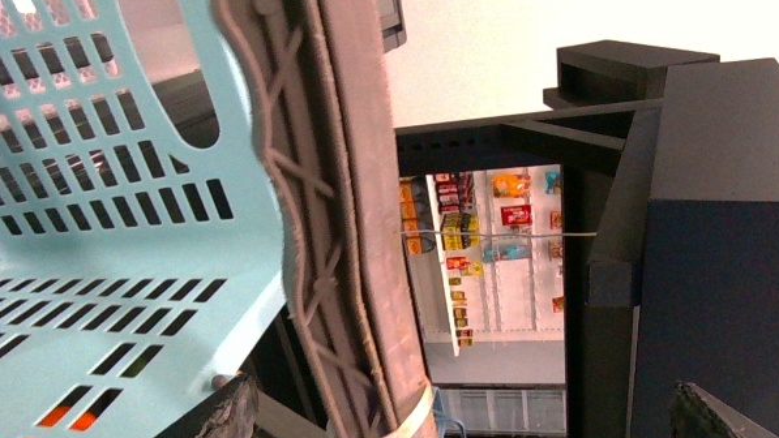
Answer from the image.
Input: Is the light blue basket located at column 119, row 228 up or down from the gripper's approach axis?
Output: down
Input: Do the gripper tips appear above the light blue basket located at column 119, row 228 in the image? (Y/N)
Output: N
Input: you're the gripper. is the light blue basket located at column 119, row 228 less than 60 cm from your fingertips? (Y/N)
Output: Y
